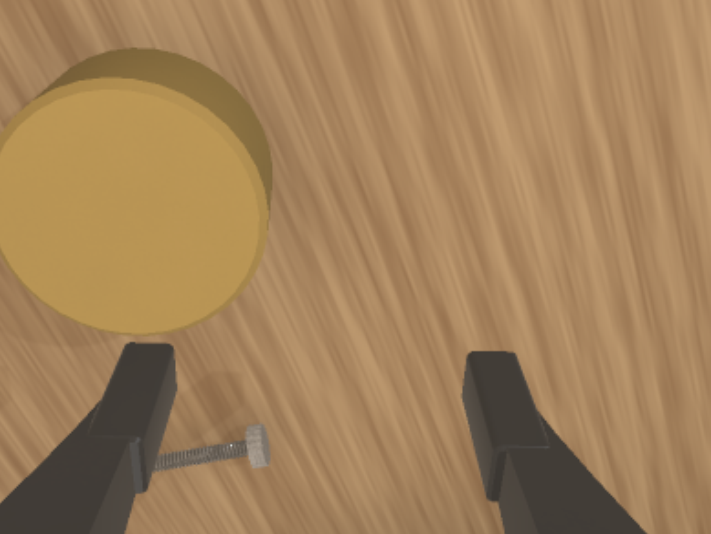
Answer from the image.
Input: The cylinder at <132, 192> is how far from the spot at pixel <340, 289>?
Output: Roughly 5 cm
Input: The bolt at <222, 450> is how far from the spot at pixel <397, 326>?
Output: Roughly 5 cm
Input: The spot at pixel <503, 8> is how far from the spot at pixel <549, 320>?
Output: Roughly 7 cm
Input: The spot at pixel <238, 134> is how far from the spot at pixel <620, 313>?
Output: Roughly 9 cm
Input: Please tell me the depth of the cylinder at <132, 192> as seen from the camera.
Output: Roughly 12 cm
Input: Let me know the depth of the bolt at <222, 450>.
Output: Roughly 17 cm
